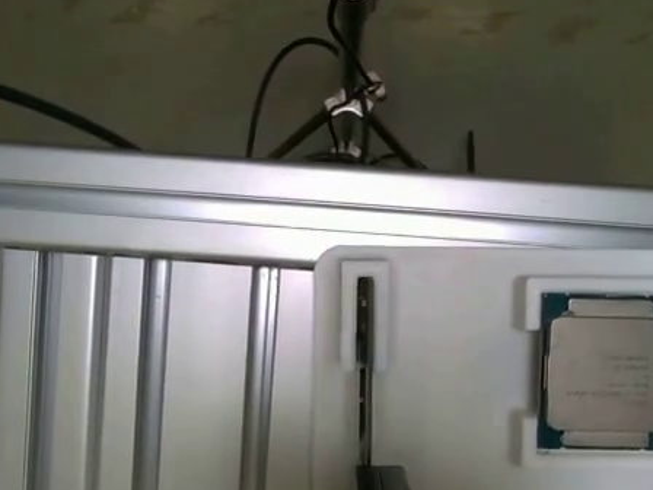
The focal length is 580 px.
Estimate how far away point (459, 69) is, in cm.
106.9
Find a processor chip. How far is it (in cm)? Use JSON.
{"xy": [608, 346], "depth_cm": 18.8}
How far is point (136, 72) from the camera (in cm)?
106.9
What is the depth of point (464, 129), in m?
1.064
